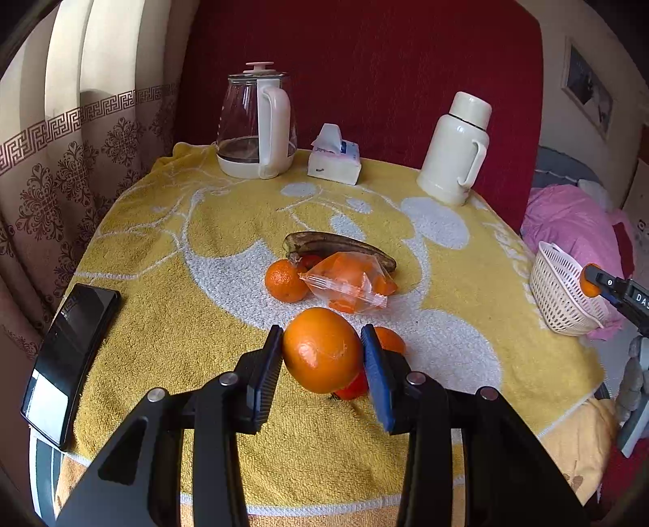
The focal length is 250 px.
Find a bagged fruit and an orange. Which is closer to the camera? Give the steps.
Bagged fruit: at (349, 281), depth ≈ 19.2 cm
Orange: at (322, 350), depth ≈ 10.1 cm
Comparison: 10.1 < 19.2
Closer: orange
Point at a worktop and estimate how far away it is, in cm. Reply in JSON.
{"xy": [161, 325], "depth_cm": 18.1}
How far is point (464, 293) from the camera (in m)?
0.273
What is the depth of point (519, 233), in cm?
114.6
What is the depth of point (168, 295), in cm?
20.3
